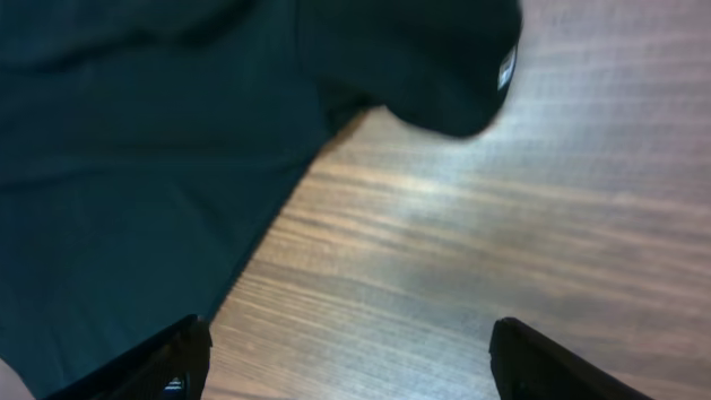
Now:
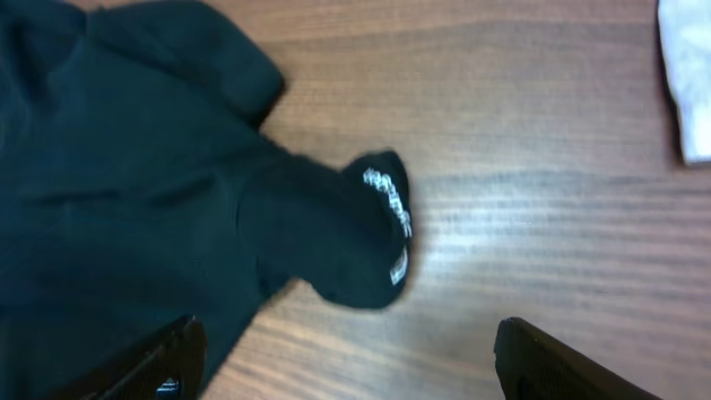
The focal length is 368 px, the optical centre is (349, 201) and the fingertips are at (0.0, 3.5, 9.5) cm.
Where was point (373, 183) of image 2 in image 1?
out of view
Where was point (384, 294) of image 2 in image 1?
[477, 116]
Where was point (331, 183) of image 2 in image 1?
out of view
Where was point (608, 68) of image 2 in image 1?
out of view
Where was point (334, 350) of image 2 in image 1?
[411, 191]
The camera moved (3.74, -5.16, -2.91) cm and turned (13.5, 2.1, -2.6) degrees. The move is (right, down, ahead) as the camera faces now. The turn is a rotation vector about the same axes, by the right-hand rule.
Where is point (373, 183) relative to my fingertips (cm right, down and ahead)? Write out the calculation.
In image 1: out of view, so can't triangulate
Depth ≈ 22.1 cm
Right of the camera = (x − centre x) × depth / focal length = (373 − 349) × 22.1 / 368 = 1.4 cm
Down from the camera = (y − centre y) × depth / focal length = (183 − 201) × 22.1 / 368 = -1.1 cm
Offset = (right, down, depth) − fingertips = (1.4, -1.1, 22.1) − (0.0, 3.5, 9.5) = (1.4, -4.6, 12.6) cm
Between the fingers? no
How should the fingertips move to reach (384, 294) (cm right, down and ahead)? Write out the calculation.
In image 1: (477, 116)
Lens distortion: small
Corrected for the turn = (477, 116) rotated by (-13.5, -2.1, 2.6) degrees = (461, 210)
Disparity in y = 210 − 294 = -84 px
Pixels from centre = 210 − 201 = 9 px
Depth = (focal length × move down − pixels from centre × move ahead) / disparity = (368 × (-5.16) − 9 × (-2.91)) / (-84) = (-1898.88 − (-26.19)) / (-84) = -1872.69 / (-84) = 22.3 cm
Right of the camera = (x − centre x) × depth / focal length = (384 − 349) × 22.3 / 368 = 2.1 cm
Down from the camera = (y − centre y) × depth / focal length = (294 − 201) × 22.3 / 368 = 5.6 cm
Offset = (right, down, depth) − fingertips = (2.1, 5.6, 22.3) − (0.0, 3.5, 9.5) = (2.1, 2.1, 12.8) cm
Between the fingers? no
